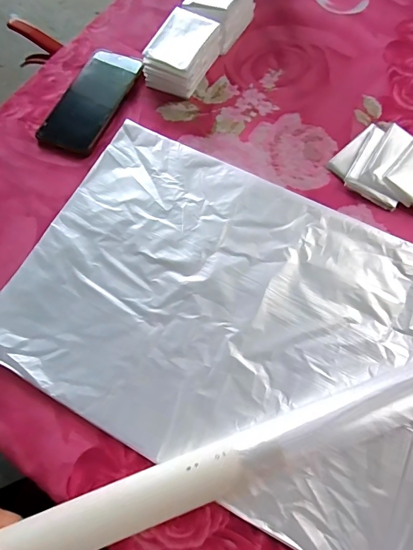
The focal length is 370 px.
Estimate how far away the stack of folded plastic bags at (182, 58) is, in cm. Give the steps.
Edges: (205, 17), (156, 89)
Physical size parallel to the image plane ≈ 11.1 cm
Apparent size = √((205 - 156)² + (89 - 17)²) = 87 px
Distance from the camera = focal length × physical size / apparent size = 370 × 11.1 / 87 = 47.2 cm
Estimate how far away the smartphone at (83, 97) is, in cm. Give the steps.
Edges: (119, 54), (58, 148)
Physical size parallel to the image plane ≈ 14.6 cm
Apparent size = √((119 - 58)² + (148 - 54)²) = 112 px
Distance from the camera = focal length × physical size / apparent size = 370 × 14.6 / 112 = 48.2 cm
